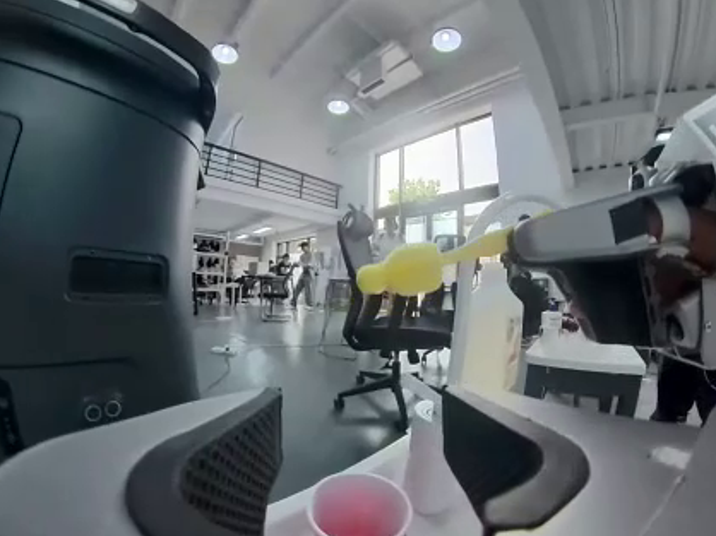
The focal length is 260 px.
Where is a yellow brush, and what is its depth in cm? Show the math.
Position in the image: (410, 271)
Edges: (431, 244), (438, 288)
Size in pixels = √((438 − 431)² + (288 − 244)²) = 45 px
Actual size ≈ 2.8 cm
Distance = focal length × actual size ÷ size in pixels = 260 × 2.8 ÷ 45 = 16.2 cm
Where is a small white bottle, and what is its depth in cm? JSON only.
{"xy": [494, 341], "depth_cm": 27.1}
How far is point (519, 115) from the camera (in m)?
3.761
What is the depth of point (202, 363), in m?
1.836
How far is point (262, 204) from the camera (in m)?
5.714
